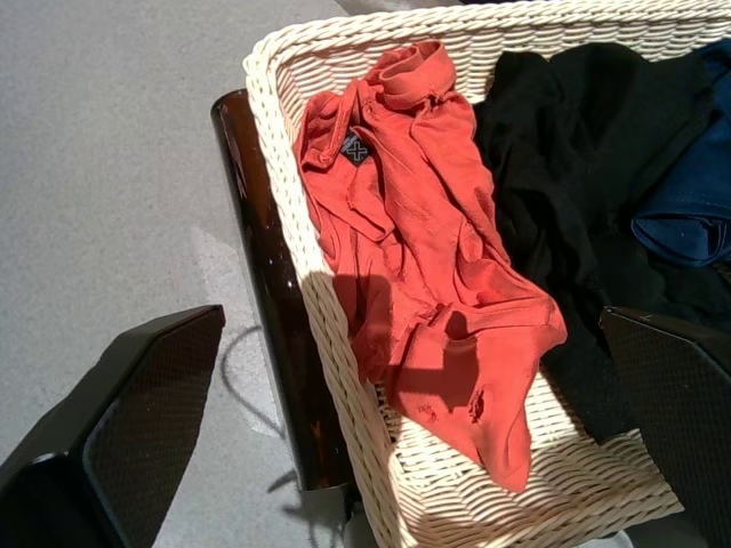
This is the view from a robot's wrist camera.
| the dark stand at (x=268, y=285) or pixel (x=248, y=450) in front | the dark stand at (x=268, y=285) |
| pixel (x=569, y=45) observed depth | 32.6 centimetres |
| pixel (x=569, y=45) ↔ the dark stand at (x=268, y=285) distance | 28.0 centimetres |
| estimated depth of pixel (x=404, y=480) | 26.5 centimetres |
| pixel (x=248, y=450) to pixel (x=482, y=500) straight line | 43.5 centimetres |
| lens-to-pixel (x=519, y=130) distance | 28.8 centimetres |
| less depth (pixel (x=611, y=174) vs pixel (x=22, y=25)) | pixel (x=611, y=174) |
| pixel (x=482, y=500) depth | 25.9 centimetres |
